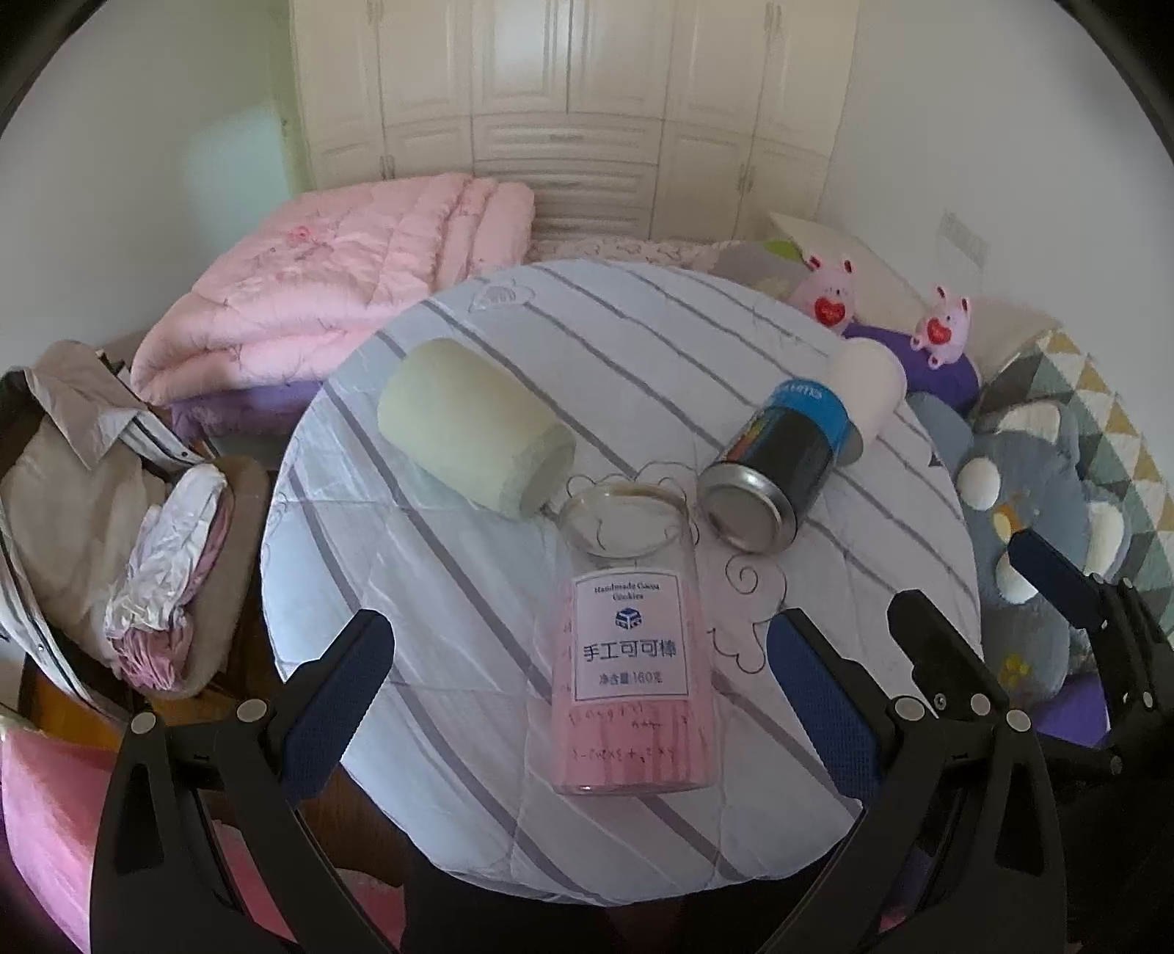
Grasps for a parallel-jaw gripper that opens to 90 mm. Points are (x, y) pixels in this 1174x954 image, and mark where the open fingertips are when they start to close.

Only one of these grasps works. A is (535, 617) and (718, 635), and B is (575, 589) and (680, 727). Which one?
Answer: A

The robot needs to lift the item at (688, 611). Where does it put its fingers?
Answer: [[531, 636], [716, 638]]

